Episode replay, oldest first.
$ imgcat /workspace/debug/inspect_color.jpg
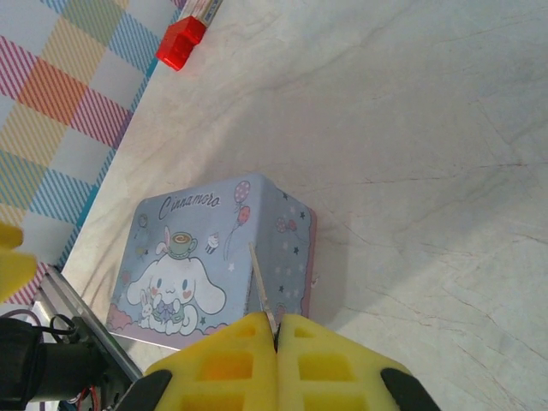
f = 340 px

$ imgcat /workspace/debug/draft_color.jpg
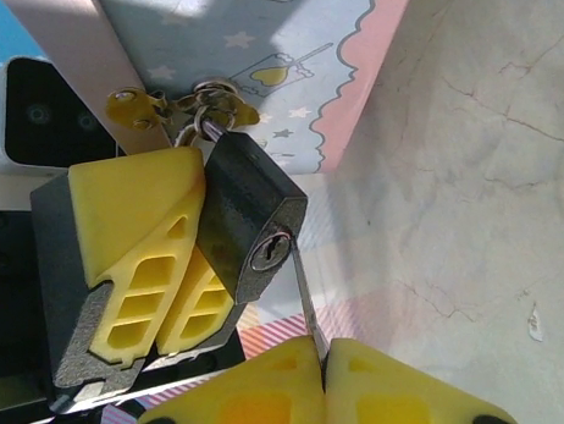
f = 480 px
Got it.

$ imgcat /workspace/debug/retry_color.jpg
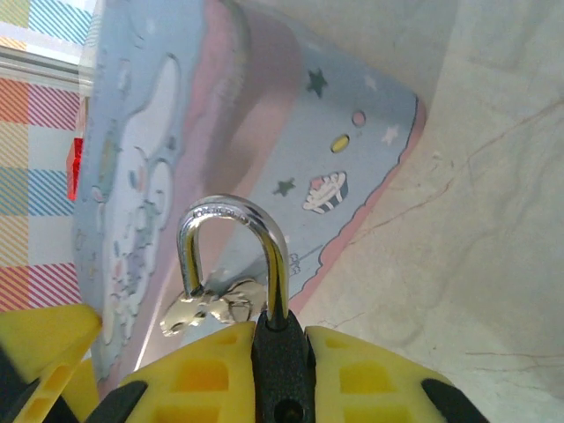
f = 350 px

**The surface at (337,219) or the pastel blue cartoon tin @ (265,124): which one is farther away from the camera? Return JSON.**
{"answer": "surface at (337,219)"}

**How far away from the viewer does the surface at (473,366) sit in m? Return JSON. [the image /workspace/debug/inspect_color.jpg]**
{"answer_m": 0.187}

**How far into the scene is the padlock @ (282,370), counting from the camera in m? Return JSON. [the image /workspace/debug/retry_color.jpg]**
{"answer_m": 0.070}

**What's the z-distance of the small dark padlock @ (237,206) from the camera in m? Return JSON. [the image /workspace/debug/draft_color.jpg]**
{"answer_m": 0.112}

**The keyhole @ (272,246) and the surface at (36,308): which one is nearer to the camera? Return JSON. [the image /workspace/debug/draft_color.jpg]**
{"answer": "keyhole @ (272,246)"}

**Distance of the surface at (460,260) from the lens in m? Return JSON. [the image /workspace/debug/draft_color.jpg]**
{"answer_m": 0.153}

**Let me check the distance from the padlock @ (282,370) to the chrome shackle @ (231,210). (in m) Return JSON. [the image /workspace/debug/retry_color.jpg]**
{"answer_m": 0.035}

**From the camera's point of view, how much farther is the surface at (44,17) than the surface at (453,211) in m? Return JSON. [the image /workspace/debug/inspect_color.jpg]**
{"answer_m": 0.366}

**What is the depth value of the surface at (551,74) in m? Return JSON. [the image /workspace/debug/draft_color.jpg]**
{"answer_m": 0.088}

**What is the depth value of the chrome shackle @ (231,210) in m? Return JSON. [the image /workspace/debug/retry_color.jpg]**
{"answer_m": 0.076}

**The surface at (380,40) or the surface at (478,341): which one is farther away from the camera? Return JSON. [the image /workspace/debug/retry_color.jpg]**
{"answer": "surface at (380,40)"}

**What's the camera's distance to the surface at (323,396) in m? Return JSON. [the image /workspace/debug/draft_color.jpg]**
{"answer_m": 0.070}

